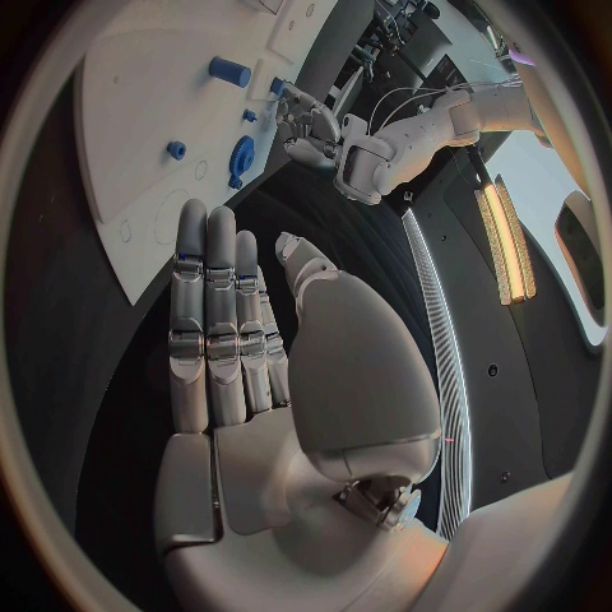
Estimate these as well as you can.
does the camera sit more than 30 inches from pixel <448, 269>
Format: JSON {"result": true}
Depth estimate for pixel <161, 240>, please. [inches] No need to be exact. Format: JSON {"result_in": 7}
Pixel <171, 250> is how far from the camera (inches)? No need to be exact. Format: JSON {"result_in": 8}
Estimate the distance between the camera and pixel <175, 166>. [inches] No need to be exact. Format: JSON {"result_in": 5}
